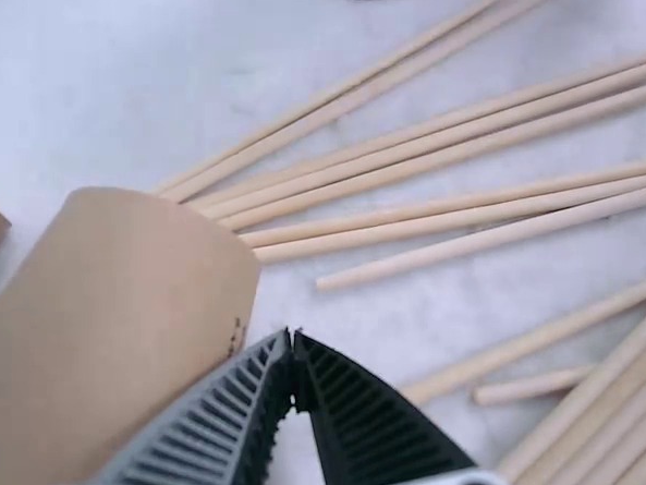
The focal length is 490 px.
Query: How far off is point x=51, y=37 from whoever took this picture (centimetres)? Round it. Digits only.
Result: 22
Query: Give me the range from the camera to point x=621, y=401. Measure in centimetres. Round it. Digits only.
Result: 15
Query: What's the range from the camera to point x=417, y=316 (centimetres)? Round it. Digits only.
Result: 16
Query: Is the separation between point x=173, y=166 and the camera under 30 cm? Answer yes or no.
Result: yes
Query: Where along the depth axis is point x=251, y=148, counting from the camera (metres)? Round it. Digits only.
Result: 0.19
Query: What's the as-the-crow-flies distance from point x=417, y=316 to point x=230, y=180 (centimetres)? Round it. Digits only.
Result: 9
